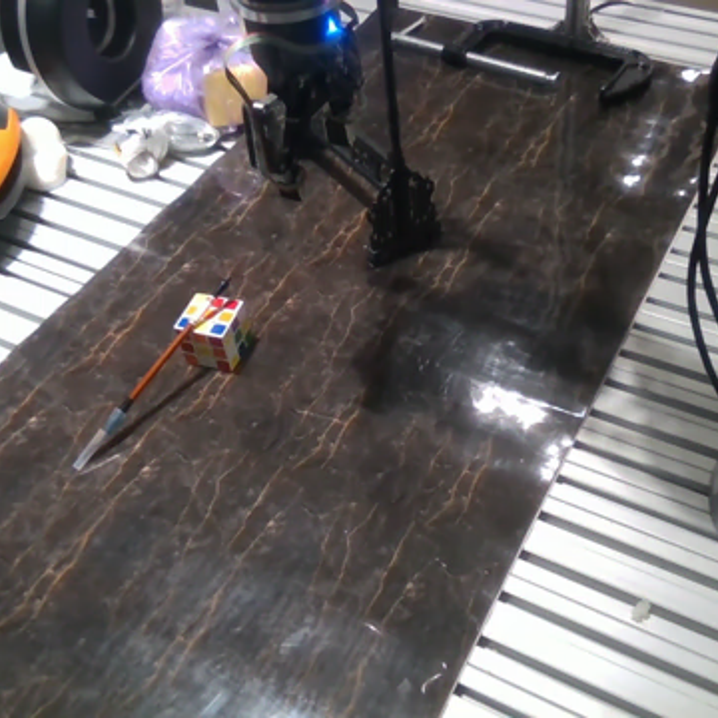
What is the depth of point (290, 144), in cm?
75.9
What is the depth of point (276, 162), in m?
0.75
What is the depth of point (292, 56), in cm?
70.9
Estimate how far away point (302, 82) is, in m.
0.75
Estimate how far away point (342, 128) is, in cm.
84.4
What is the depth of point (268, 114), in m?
0.72
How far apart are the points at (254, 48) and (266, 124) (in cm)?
6.0
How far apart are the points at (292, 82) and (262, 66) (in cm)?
2.6
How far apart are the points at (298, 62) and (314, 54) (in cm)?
1.4
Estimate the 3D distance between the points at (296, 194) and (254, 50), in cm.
12.5
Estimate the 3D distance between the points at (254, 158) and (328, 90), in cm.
9.3
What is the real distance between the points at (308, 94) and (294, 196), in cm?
9.1
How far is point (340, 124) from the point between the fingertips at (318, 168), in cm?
4.7
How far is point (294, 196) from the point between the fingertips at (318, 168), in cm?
4.9
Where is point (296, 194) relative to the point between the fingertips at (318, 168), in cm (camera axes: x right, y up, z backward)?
-1.4, -3.0, 3.7
